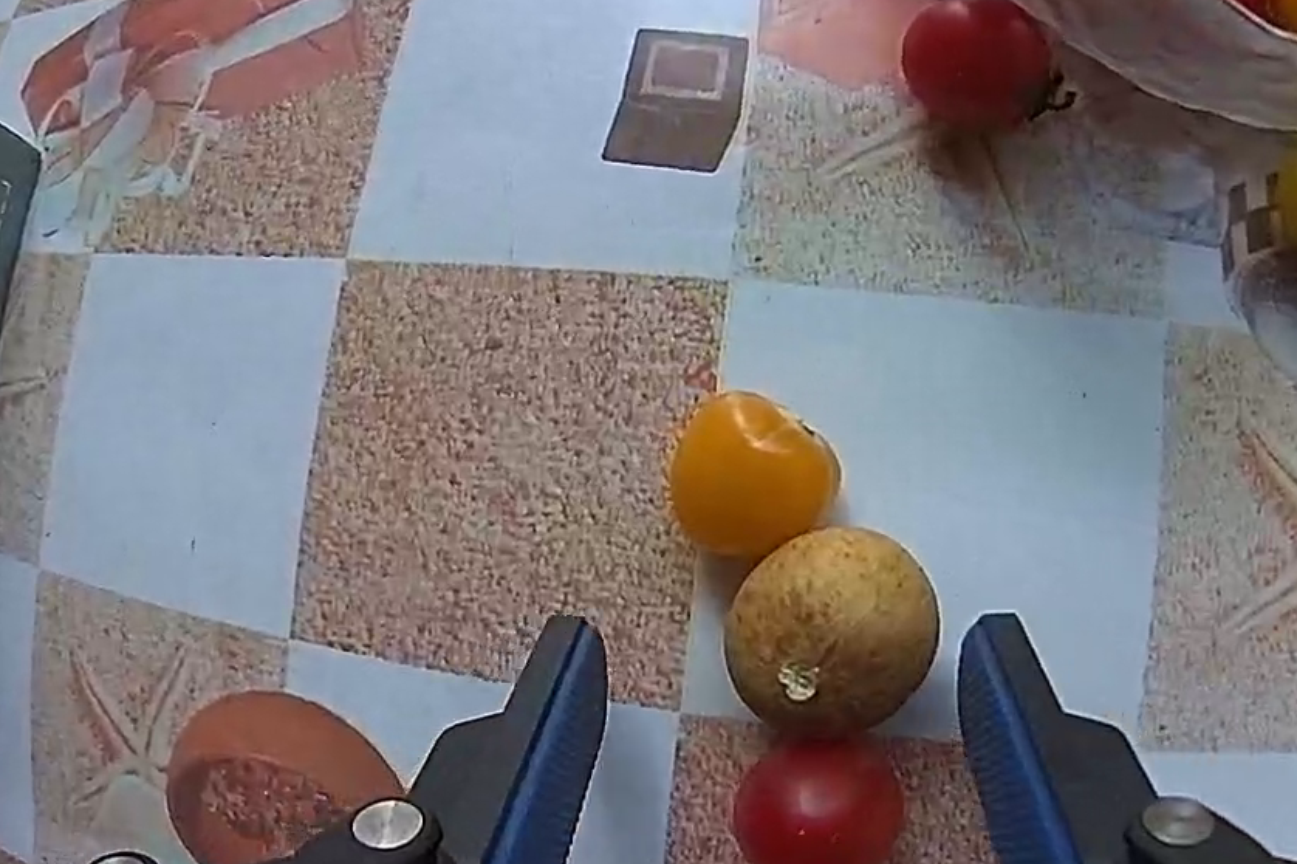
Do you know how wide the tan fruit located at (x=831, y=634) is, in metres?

0.025 m

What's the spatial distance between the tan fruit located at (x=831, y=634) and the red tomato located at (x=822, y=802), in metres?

0.022 m

